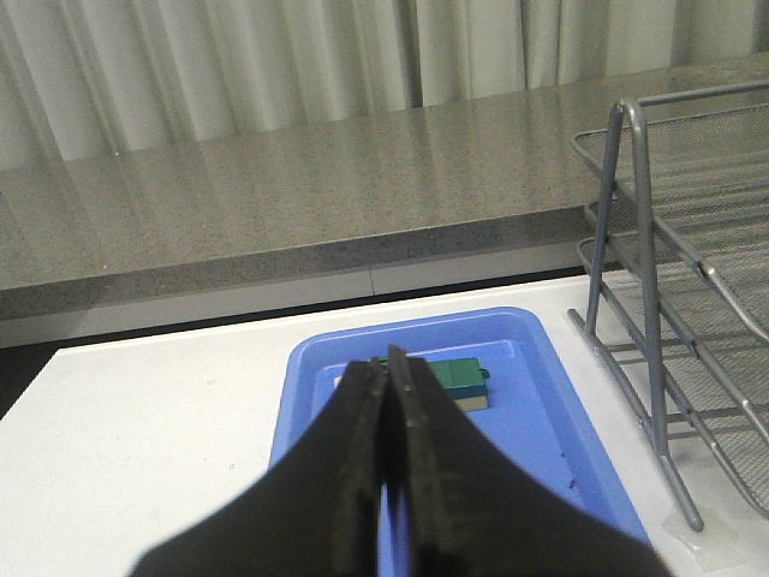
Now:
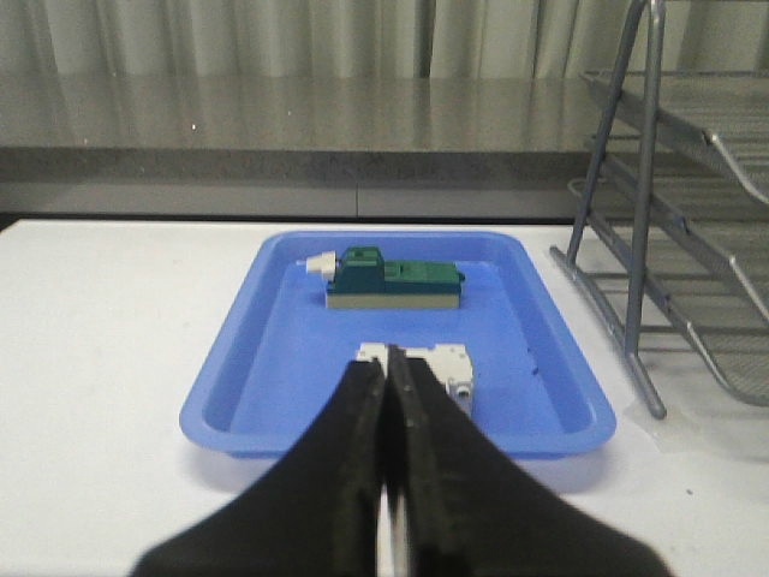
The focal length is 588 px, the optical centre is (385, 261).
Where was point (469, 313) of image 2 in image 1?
[498, 411]
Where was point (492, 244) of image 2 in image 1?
[511, 321]
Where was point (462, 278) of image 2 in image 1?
[486, 375]
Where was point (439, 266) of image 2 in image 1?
[462, 364]
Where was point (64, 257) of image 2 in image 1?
[104, 391]
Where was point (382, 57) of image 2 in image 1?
[374, 92]
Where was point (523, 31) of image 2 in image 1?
[510, 46]
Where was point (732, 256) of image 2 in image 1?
[747, 402]
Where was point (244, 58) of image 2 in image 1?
[239, 115]
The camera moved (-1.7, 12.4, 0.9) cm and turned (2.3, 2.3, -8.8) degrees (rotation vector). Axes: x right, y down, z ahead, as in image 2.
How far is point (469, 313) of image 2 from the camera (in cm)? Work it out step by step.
In image 1: (498, 411)
Lens distortion: small
With the camera's turn undone = (498, 411) rotated by (-2.3, -2.3, 8.8) degrees = (449, 449)
Shift in y = 449 - 313 = 136 px
Pixels from centre = 449 - 261 = 188 px
Depth = (focal length · move down - pixels from centre · move ahead) / shift = (588 · 12.4 - 188 · 0.9) / 136 = (7291.2 - 169.2) / 136 = 7122 / 136 = 52.4 cm
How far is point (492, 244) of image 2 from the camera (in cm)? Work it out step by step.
In image 1: (511, 321)
Lens distortion: small
With the camera's turn undone = (511, 321) rotated by (-2.3, -2.3, 8.8) degrees = (475, 361)
Shift in y = 361 - 244 = 117 px
Pixels from centre = 361 - 261 = 100 px
Depth = (focal length · move down - pixels from centre · move ahead) / shift = (588 · 12.4 - 100 · 0.9) / 117 = (7291.2 - 90) / 117 = 7201.2 / 117 = 61.5 cm
